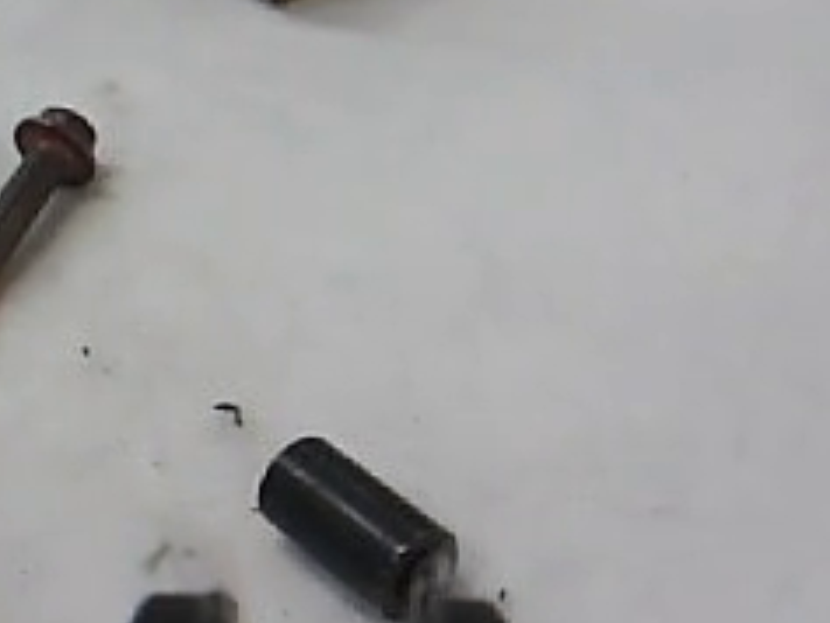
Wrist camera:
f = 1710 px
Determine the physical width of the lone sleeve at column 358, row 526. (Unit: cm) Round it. 2 cm
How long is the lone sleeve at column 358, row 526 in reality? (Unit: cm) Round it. 4 cm
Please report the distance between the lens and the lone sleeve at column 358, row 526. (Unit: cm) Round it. 28 cm
